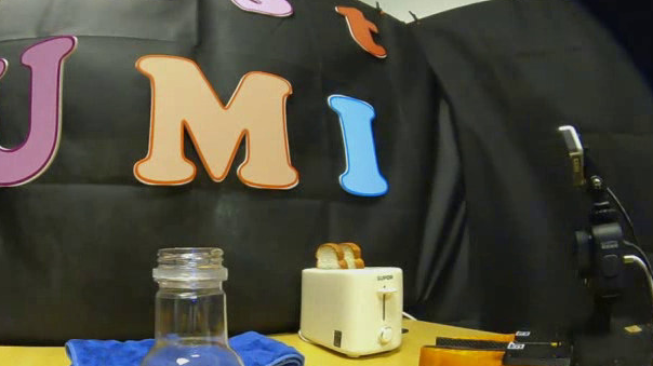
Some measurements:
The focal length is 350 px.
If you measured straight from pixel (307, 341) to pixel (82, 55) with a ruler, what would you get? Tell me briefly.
Around 78.6 cm, point to point.
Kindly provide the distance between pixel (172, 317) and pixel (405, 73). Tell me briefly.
Around 105.2 cm, point to point.
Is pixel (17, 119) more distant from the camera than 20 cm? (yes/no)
Yes.
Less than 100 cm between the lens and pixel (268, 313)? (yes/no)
Yes.
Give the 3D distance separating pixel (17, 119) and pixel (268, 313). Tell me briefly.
approx 64.8 cm
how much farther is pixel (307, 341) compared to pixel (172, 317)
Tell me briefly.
Around 46.9 cm deeper.
